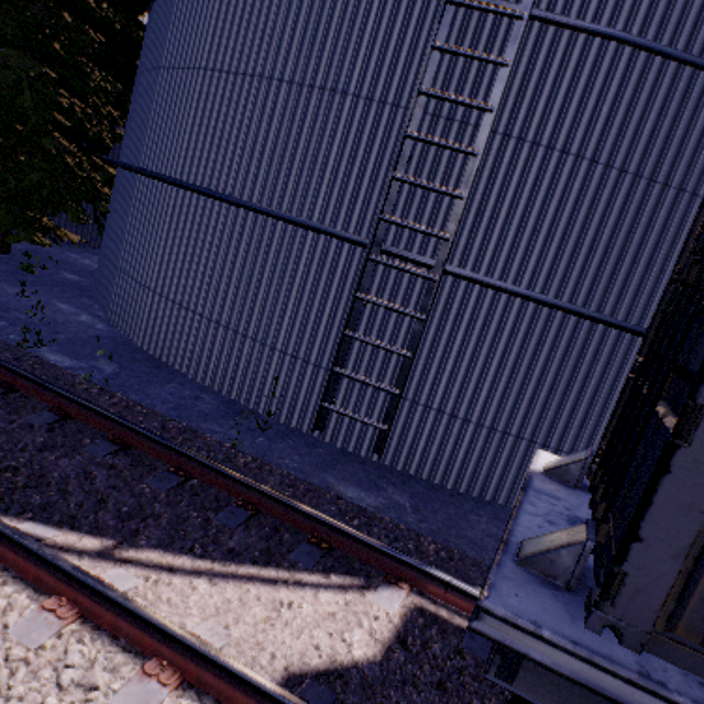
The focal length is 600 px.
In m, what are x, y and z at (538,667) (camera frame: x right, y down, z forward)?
(0.76, 1.30, 2.37)

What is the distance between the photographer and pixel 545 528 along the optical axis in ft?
10.6

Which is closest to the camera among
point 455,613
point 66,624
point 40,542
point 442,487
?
point 66,624

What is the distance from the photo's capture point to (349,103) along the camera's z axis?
807 cm

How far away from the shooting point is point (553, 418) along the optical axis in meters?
7.89

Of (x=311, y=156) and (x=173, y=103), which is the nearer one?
(x=311, y=156)

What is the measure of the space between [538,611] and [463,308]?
5.75 metres

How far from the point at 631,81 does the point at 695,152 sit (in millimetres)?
1149

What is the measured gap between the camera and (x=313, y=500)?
6193 millimetres

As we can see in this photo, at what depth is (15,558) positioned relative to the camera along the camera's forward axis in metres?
3.82

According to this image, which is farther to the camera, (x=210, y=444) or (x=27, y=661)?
(x=210, y=444)

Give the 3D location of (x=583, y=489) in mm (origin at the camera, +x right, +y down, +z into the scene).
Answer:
(1652, 991, 4193)

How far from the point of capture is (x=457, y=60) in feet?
24.7

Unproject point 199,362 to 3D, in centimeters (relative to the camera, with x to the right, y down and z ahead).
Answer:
(-237, 19, 940)

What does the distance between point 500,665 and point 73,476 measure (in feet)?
13.5

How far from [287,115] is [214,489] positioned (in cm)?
541

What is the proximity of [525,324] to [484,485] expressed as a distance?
2.26 m

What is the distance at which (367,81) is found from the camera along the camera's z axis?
26.1 feet

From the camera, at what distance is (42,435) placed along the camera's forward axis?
19.0 ft

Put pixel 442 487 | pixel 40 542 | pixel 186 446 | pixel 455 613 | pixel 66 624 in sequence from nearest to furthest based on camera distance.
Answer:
pixel 66 624 < pixel 40 542 < pixel 455 613 < pixel 186 446 < pixel 442 487

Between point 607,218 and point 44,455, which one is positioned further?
point 607,218

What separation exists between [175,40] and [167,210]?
2.89 metres

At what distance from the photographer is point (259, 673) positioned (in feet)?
11.7
